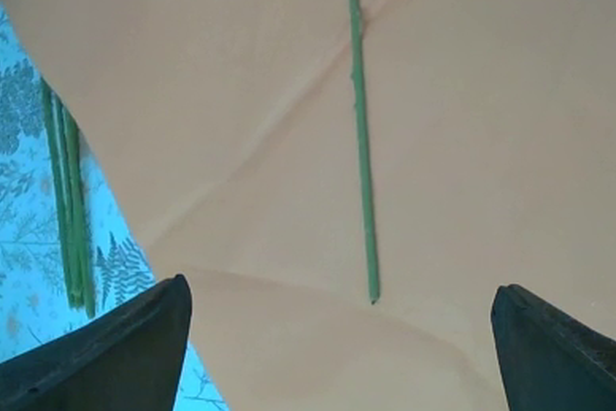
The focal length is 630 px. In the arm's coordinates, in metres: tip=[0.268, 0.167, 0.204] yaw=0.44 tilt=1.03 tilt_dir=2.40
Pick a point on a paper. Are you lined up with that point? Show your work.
Paper: at (608, 38)
Going straight down, the gripper lands at: (549, 270)
Error right in the picture ≈ 0.030 m
Error up in the picture ≈ 0.112 m
Picture right, in the arm's axes = (cos(yaw), sin(yaw)) = (cos(0.44), sin(0.44)) = (0.905, 0.426)
Picture up, in the arm's axes = (-sin(yaw), cos(yaw)) = (-0.426, 0.905)
Move = error right × picture right + error up × picture up = 0.030 × (0.905, 0.426) + 0.112 × (-0.426, 0.905) = (-0.021, 0.114) m
New position = tip + move = (0.268, 0.167) + (-0.021, 0.114) = (0.247, 0.281) m
Length of the move = √((-0.021)² + 0.114²) = 0.116 m
Lined up (within 0.02 m)? 0.116 ≥ 0.02, so no
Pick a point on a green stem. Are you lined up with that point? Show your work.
Green stem: at (359, 26)
Going straight down, the gripper lands at: (549, 270)
Error right in the picture ≈ -0.106 m
Error up in the picture ≈ 0.141 m
Picture right, in the arm's axes = (cos(yaw), sin(yaw)) = (cos(0.44), sin(0.44)) = (0.905, 0.426)
Picture up, in the arm's axes = (-sin(yaw), cos(yaw)) = (-0.426, 0.905)
Move = error right × picture right + error up × picture up = -0.106 × (0.905, 0.426) + 0.141 × (-0.426, 0.905) = (-0.156, 0.082) m
New position = tip + move = (0.268, 0.167) + (-0.156, 0.082) = (0.112, 0.249) m
Length of the move = √((-0.156)² + 0.082²) = 0.176 m
Lined up (within 0.02 m)? 0.176 ≥ 0.02, so no
